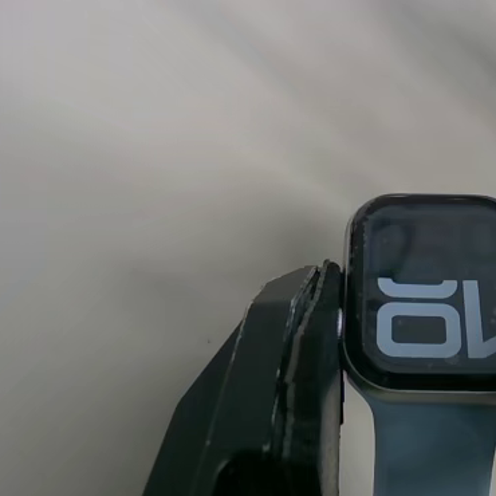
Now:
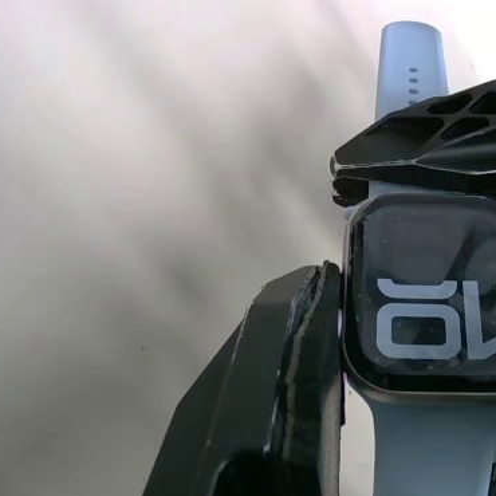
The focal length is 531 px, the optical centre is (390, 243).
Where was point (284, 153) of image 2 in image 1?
[376, 67]
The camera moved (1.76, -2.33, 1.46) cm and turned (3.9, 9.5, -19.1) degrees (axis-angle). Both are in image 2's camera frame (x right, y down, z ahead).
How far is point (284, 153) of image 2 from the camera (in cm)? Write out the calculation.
Same point in image 1: (376, 67)
Lens distortion: small
Corrected for the turn = (376, 67) rotated by (-3.9, -9.5, 19.1) degrees = (342, 95)
Parallax in x = 342 − 284 = 58 px
Pixels from centre = 342 − 390 = -48 px
Depth = (focal length × move right − pixels from centre × move ahead) / parallax = (531 × 1.76 − (-48) × 1.46) / 58 = (934.56 − (-70.08)) / 58 = 1004.64 / 58 = 17.3 cm
